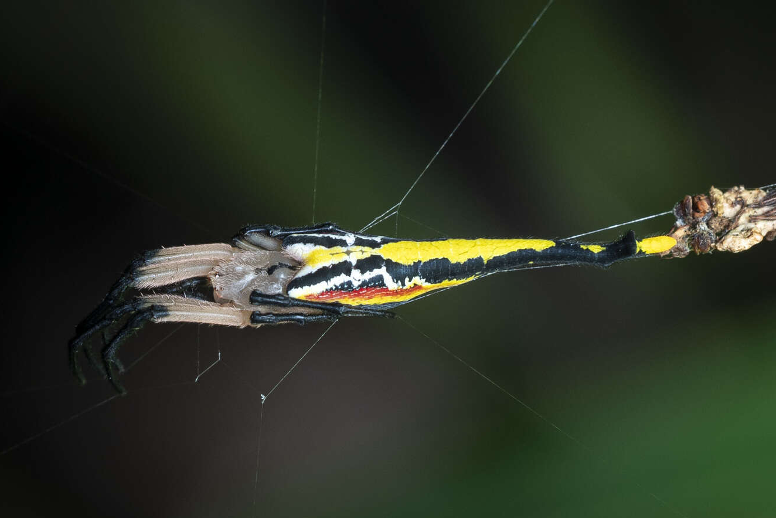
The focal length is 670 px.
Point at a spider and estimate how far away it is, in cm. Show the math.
Pixel: (310, 281)
Edge pixels: (80, 325), (670, 238)
Apparent size = √((670 − 80)² + (325 − 238)²) = 596 px
Real size ≈ 2.6 cm
Depth = focal length × real size ÷ apparent size = 670 × 2.6 ÷ 596 = 2.9 cm
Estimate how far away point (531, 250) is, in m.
0.029
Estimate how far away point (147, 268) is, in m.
0.029
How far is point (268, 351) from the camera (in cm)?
4.0
